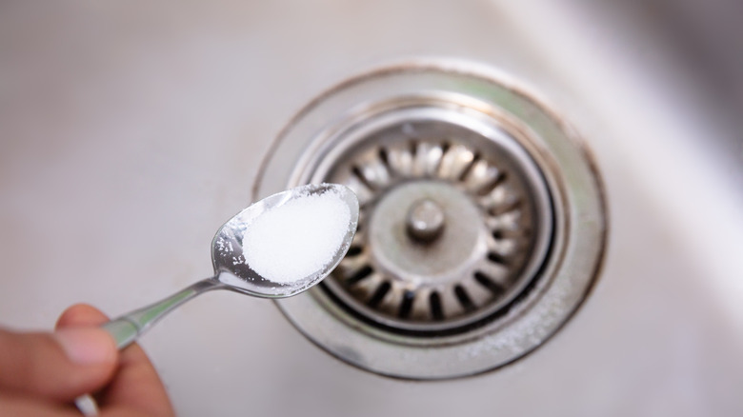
* **width of the pile of white powder in scene:** 2 cm
* **the metal drain rim at pixel 562,263 depth estimate:** 30 cm
* **the pile of white powder maximum length:** 3 cm
* **the drain strainer grasp width:** 11 cm
* **the metal drain rim at pixel 562,263 real width:** 11 cm
